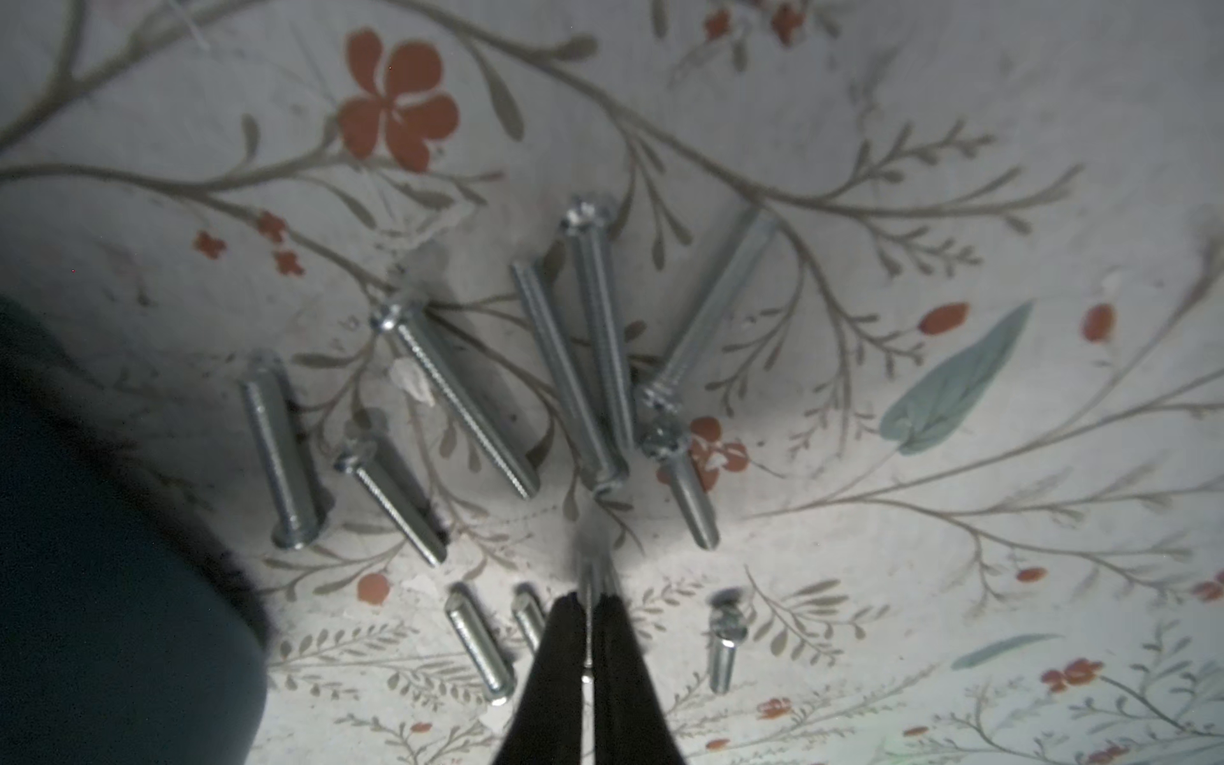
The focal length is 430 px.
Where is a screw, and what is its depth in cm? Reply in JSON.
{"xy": [397, 317], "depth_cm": 6.8}
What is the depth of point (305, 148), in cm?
5.9
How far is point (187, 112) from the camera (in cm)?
5.6
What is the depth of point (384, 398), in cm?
7.8
